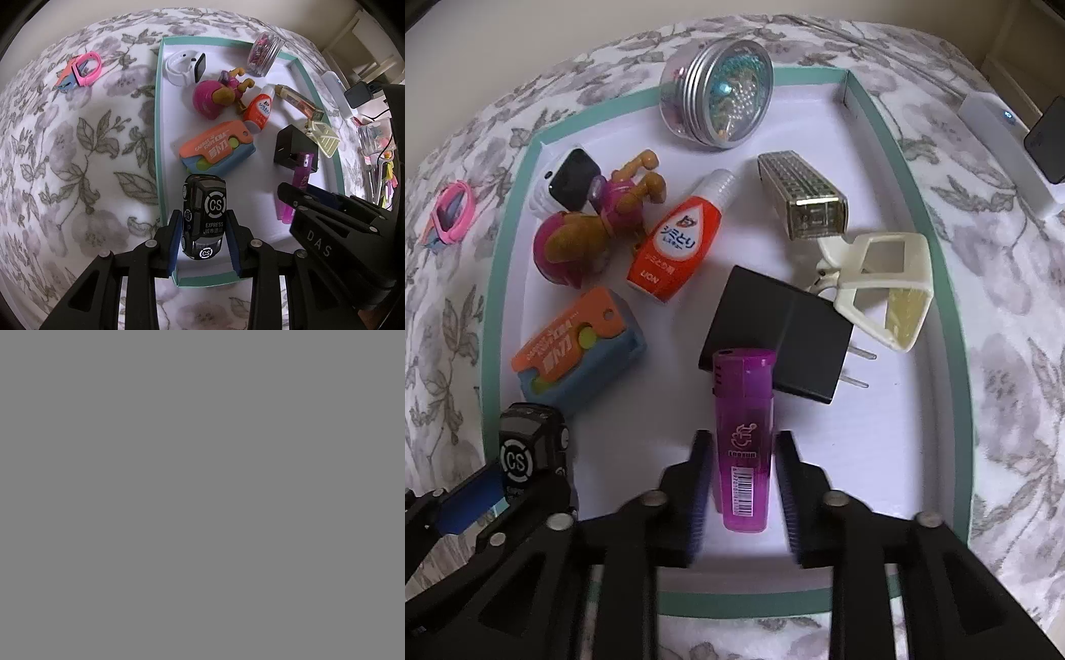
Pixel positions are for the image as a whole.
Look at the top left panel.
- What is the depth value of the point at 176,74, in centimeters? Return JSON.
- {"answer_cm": 14.8}
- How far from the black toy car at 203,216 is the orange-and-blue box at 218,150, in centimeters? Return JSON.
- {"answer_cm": 6.1}
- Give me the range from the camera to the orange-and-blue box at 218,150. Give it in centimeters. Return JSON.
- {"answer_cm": 13.7}
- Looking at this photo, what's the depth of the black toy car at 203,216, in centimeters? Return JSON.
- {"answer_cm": 10.6}
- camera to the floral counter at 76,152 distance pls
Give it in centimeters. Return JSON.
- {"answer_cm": 14.2}
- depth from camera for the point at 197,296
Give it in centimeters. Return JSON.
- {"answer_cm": 13.4}
